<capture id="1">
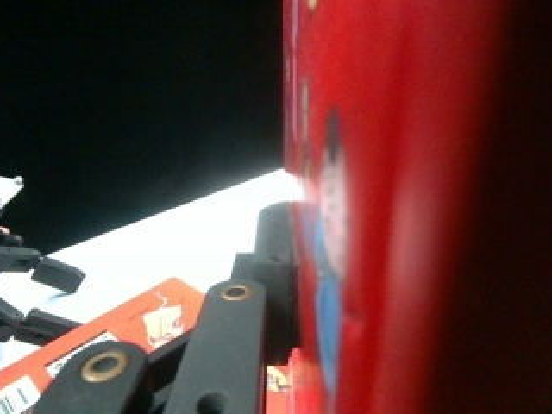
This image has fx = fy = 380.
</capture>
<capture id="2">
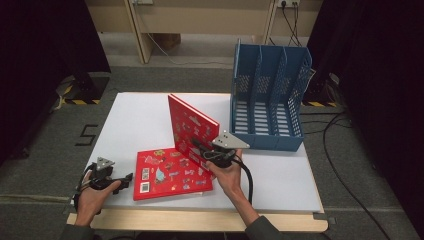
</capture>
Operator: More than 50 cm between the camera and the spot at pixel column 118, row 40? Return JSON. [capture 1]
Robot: {"value": true}
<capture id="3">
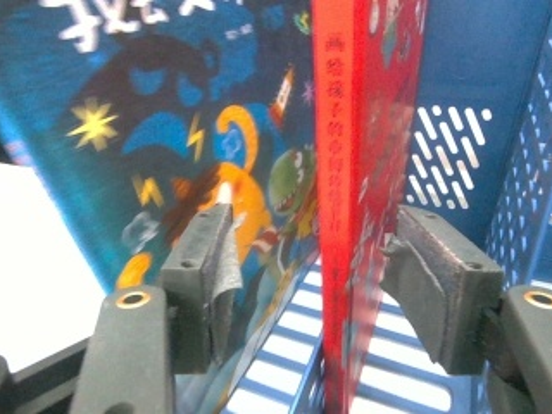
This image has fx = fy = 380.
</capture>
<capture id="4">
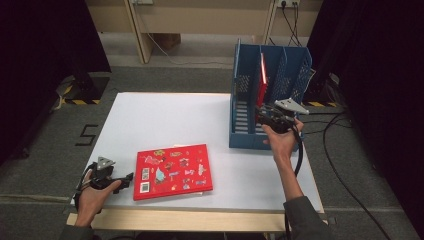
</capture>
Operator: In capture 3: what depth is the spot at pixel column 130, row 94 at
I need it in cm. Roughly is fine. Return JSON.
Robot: {"value_cm": 14}
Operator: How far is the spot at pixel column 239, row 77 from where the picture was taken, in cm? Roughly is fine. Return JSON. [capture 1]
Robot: {"value_cm": 132}
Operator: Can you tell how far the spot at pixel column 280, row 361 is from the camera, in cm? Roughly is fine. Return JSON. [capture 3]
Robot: {"value_cm": 26}
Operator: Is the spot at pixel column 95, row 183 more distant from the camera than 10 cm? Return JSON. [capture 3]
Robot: {"value": true}
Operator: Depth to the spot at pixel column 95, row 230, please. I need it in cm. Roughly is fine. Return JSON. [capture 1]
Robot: {"value_cm": 111}
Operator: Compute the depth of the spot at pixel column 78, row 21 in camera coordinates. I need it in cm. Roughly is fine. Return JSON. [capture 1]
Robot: {"value_cm": 96}
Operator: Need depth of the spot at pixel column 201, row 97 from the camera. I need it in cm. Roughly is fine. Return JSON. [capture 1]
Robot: {"value_cm": 124}
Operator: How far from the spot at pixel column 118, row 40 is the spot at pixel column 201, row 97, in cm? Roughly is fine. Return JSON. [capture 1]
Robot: {"value_cm": 30}
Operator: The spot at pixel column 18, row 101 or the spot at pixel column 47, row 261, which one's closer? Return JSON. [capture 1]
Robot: {"value": "spot at pixel column 47, row 261"}
